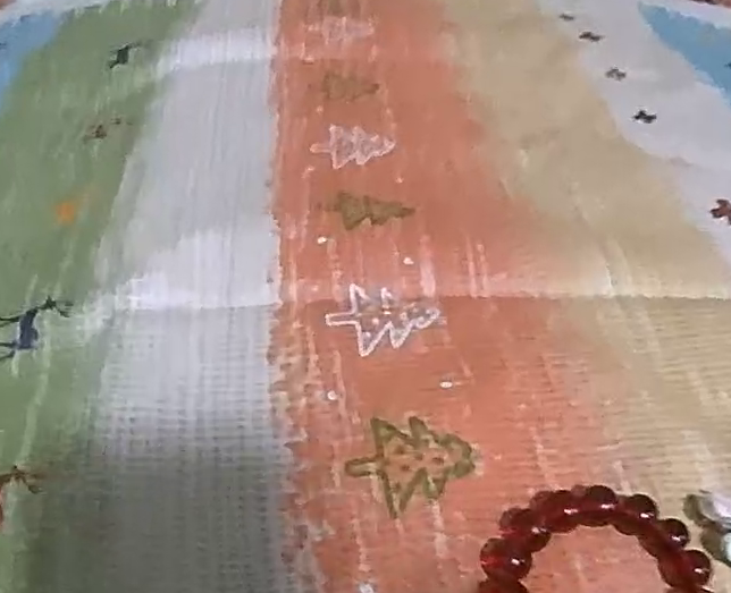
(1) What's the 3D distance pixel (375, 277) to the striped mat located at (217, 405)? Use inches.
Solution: About 3.4 inches, straight-line.
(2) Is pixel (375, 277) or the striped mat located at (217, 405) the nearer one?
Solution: The striped mat located at (217, 405), it seems.
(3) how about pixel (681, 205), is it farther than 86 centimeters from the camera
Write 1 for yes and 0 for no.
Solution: 0
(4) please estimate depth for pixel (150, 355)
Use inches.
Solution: About 9.8 inches from the camera.
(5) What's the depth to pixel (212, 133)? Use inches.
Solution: Roughly 14.5 inches from the viewpoint.
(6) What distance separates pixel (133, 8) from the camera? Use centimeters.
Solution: Estimated at 51.7 centimeters.
